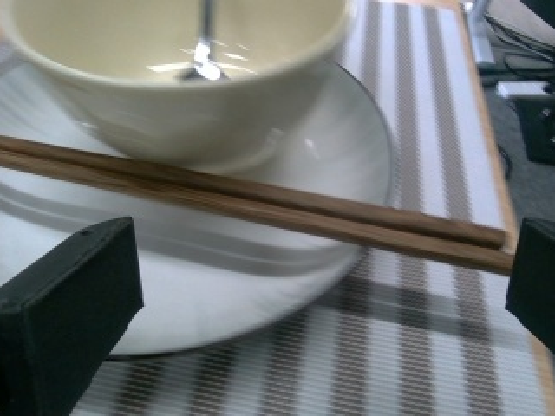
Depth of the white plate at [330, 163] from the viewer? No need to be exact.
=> 17 cm
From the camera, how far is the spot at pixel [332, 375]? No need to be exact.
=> 13 cm
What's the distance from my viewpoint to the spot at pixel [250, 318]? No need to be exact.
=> 12 cm
